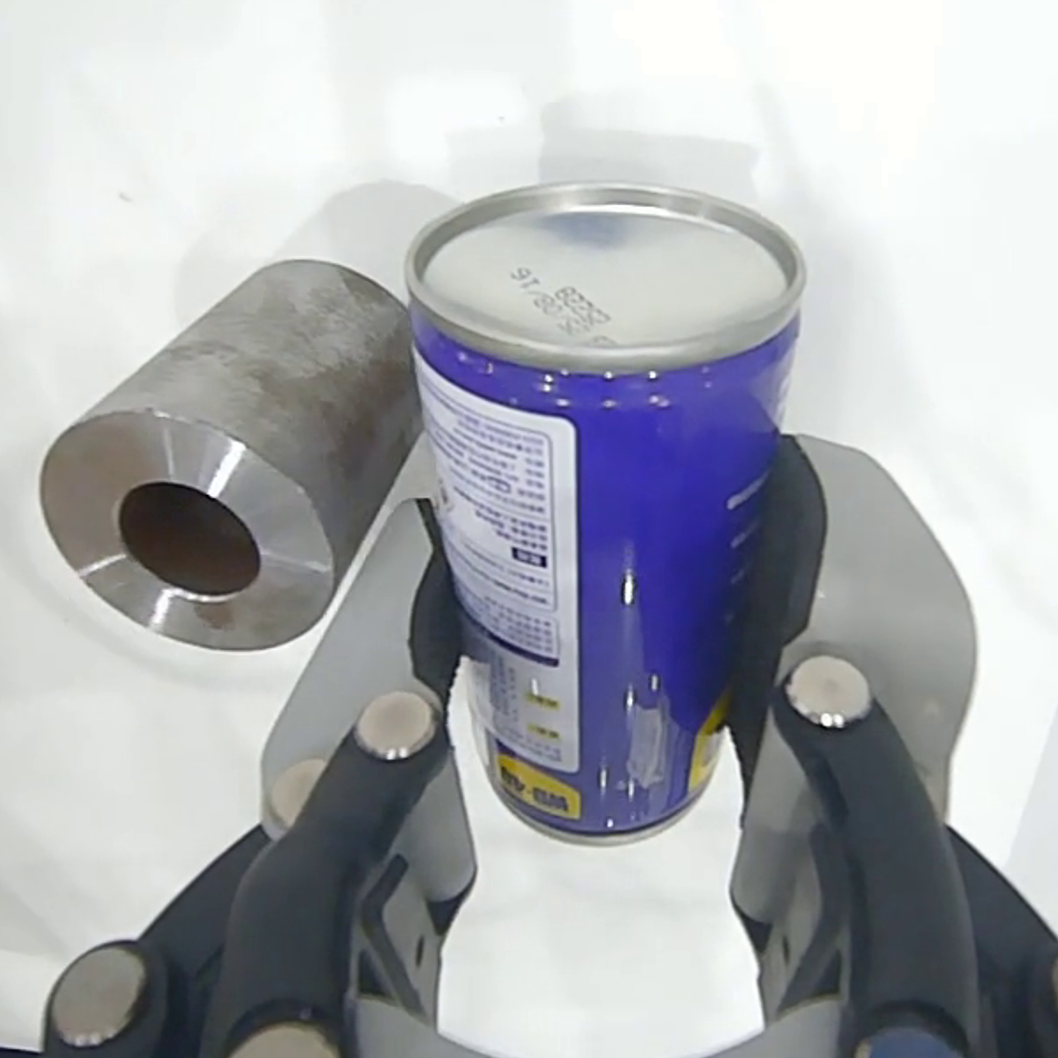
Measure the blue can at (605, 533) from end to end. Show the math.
Actual span ≈ 8.8 cm
Endpoints: (605, 186), (605, 838)
Span in pixels = 838 - 186 = 652 px
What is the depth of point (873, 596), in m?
0.089
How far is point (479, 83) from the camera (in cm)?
11.7
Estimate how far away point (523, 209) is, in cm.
10.3
